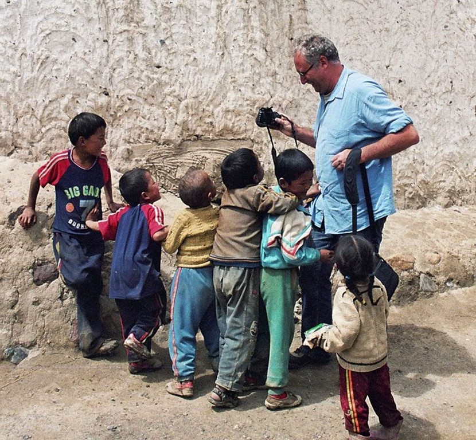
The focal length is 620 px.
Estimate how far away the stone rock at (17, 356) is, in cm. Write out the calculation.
Edges: (4, 354), (28, 354)
Real size ≈ 14.9 cm
Apparent size = 28 − 4 = 24 px
Distance from the camera = focal length × real size / apparent size = 620 × 14.9 / 24 = 384.9 cm
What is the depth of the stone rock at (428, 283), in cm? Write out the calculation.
Edges: (425, 274), (425, 292)
Real size ≈ 13.6 cm
Apparent size = 292 − 274 = 18 px
Distance from the camera = focal length × real size / apparent size = 620 × 13.6 / 18 = 468.4 cm
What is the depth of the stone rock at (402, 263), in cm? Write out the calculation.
Edges: (386, 260), (414, 260)
Real size ≈ 20.7 cm
Apparent size = 414 − 386 = 28 px
Distance from the camera = focal length × real size / apparent size = 620 × 20.7 / 28 = 458.4 cm
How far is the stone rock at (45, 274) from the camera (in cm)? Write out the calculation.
Edges: (32, 273), (58, 273)
Real size ≈ 16.2 cm
Apparent size = 58 − 32 = 26 px
Distance from the camera = focal length × real size / apparent size = 620 × 16.2 / 26 = 386.3 cm
